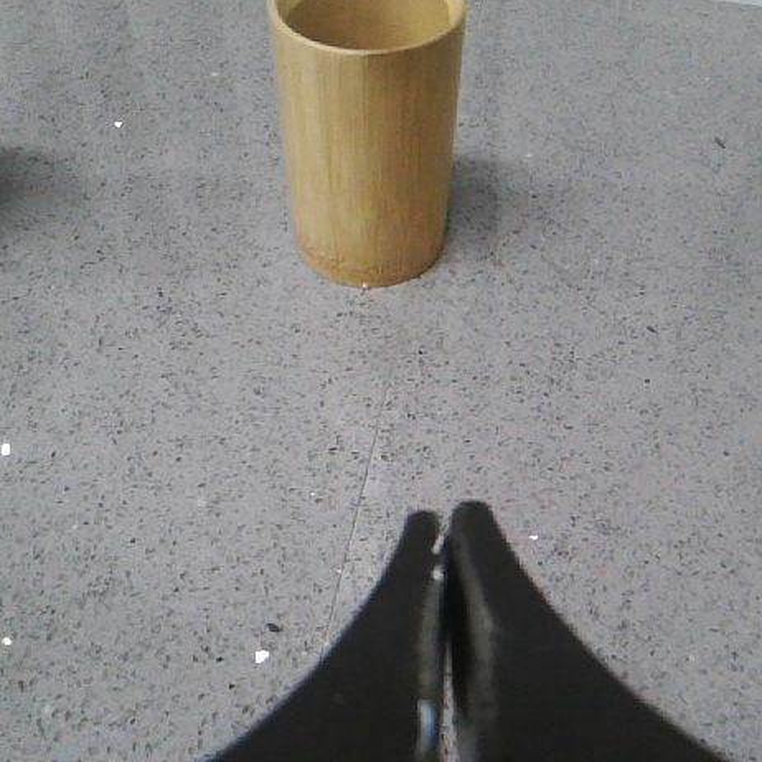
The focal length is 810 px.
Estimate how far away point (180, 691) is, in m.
0.280
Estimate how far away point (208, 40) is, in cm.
54.4
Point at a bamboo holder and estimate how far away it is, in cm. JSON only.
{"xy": [376, 106], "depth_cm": 32.5}
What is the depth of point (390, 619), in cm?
8.3
